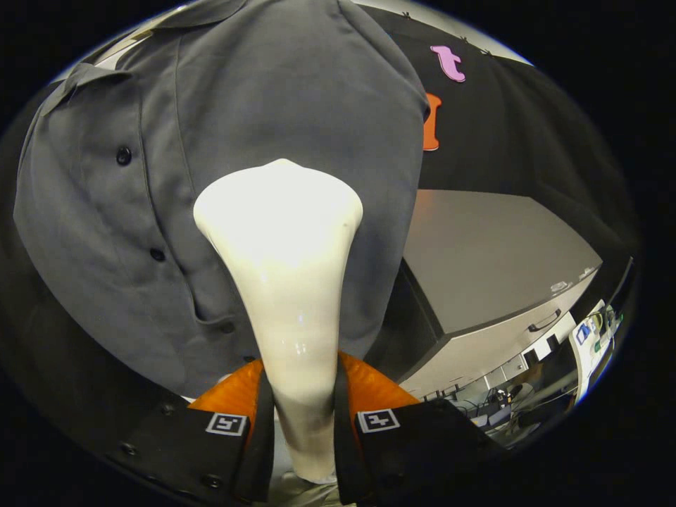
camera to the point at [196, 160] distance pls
About 126 millimetres

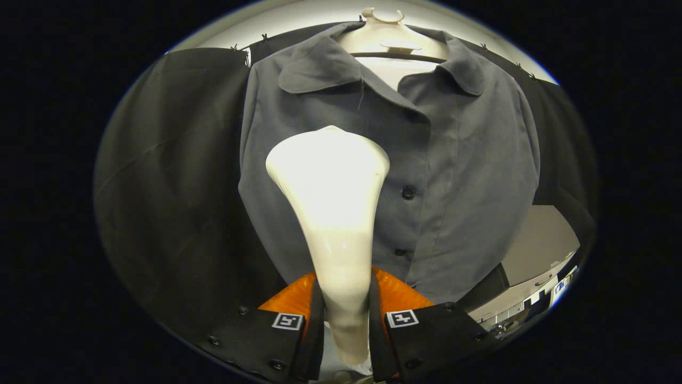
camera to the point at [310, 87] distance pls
About 164 millimetres

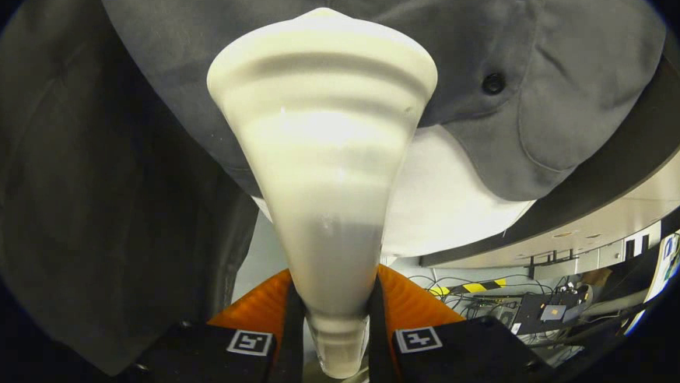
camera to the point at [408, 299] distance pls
About 103 millimetres

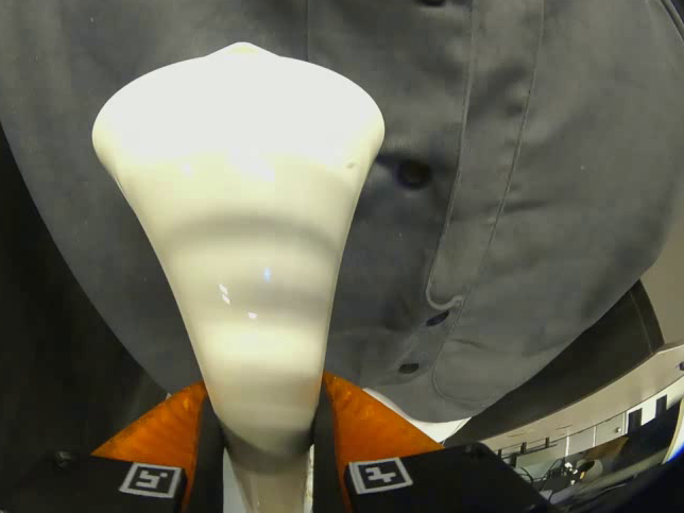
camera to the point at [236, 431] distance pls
About 101 millimetres

